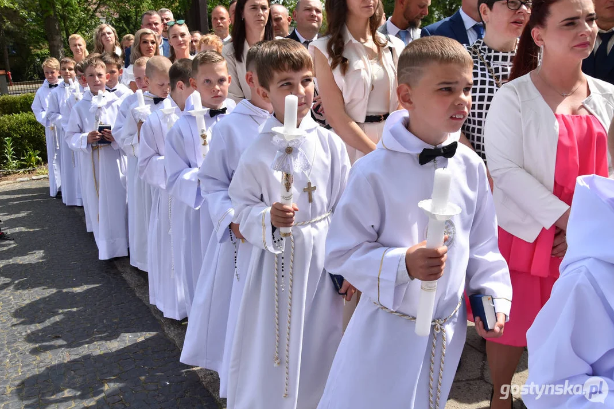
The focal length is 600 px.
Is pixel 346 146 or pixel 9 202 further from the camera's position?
pixel 9 202

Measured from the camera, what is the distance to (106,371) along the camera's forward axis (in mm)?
4158

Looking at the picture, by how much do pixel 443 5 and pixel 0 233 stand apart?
18.6 meters

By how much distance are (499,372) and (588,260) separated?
181 centimetres

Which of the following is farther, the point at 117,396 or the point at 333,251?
the point at 117,396

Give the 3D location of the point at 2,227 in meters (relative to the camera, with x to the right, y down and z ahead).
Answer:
(-4.22, 0.31, 8.34)

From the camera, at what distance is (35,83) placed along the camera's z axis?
34968mm

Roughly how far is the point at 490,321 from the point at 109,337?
3341mm

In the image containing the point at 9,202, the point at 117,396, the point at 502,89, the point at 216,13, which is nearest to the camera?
the point at 502,89

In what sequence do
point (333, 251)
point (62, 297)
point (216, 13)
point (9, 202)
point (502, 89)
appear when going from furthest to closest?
point (9, 202) > point (216, 13) > point (62, 297) > point (502, 89) > point (333, 251)

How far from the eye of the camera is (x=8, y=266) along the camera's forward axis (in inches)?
261

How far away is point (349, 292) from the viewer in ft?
10.0

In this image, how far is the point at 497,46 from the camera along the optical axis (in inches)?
140

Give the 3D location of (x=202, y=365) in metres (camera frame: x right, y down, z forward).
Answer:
(-0.67, 1.04, 3.87)

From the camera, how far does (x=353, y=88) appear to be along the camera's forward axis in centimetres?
390

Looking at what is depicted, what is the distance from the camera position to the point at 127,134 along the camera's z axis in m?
6.00

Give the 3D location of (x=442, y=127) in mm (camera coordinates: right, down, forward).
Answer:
(514, -294, 2288)

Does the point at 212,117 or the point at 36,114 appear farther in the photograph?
the point at 36,114

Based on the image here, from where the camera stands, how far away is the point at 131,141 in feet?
19.4

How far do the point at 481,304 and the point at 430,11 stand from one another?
69.7 ft

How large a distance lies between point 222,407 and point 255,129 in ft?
5.50

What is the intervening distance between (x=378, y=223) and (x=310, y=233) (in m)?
0.81

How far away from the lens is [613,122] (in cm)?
169
